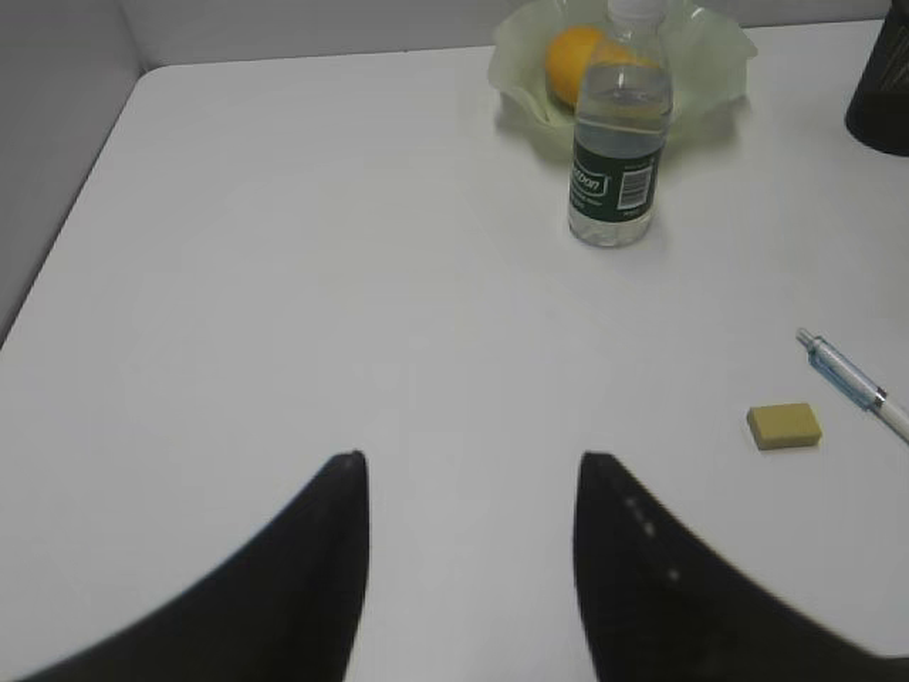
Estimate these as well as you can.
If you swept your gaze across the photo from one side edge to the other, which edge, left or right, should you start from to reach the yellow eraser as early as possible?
right
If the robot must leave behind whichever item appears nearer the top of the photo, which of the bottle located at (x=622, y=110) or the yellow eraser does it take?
the yellow eraser
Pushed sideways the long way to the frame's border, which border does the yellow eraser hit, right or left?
left
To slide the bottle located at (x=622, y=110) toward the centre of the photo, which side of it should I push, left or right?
right
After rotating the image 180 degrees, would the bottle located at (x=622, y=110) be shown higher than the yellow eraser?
no
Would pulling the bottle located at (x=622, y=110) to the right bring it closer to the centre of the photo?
no
